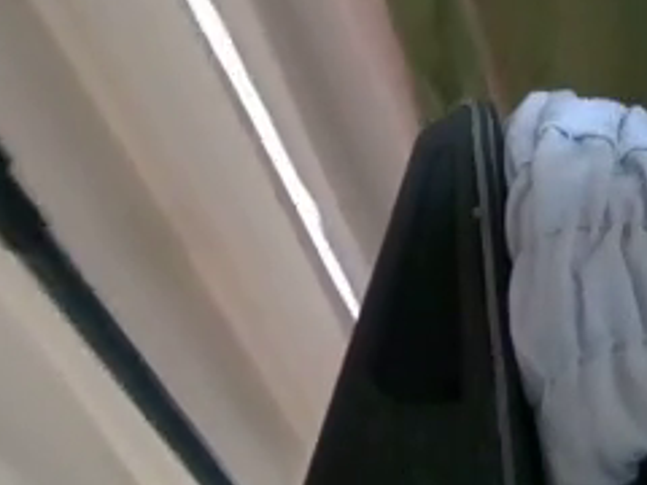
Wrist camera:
Report the depth value at point (x=559, y=30). Measure in cm.

roughly 57.5 cm

Point (x=610, y=66) or point (x=101, y=111): which one is nearer the camera?

point (x=610, y=66)

Give me the range from the camera to point (x=1, y=427). Measure in cm.

roughly 92.5 cm

Please compare point (x=133, y=373) and point (x=17, y=300) and say which is nearer to the camera.

point (x=133, y=373)

